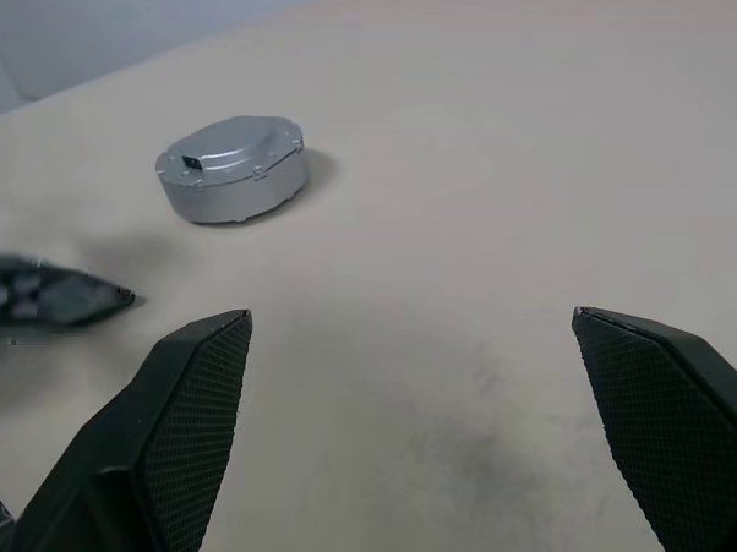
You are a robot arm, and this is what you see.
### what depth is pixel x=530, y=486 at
Looks like 14.4 cm.

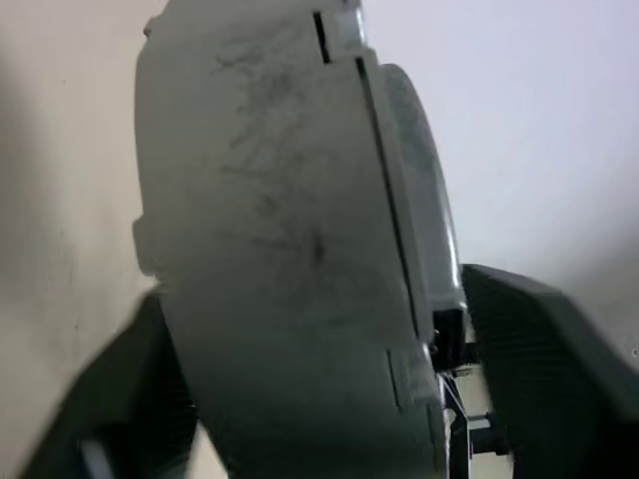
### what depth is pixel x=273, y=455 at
Looks like 7.1 cm.

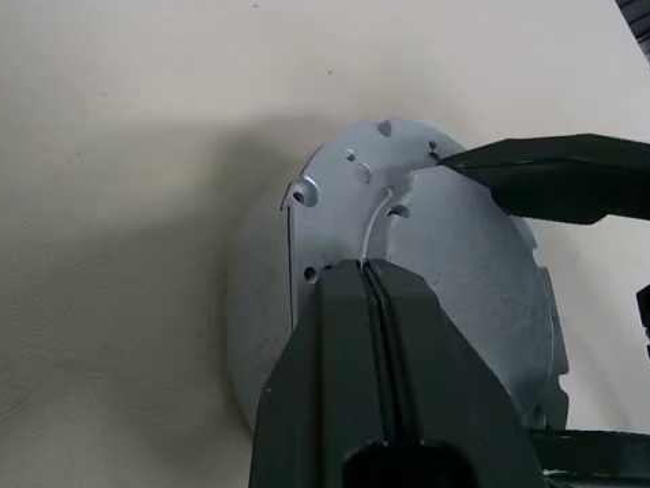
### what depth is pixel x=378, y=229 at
Looks like 11.3 cm.

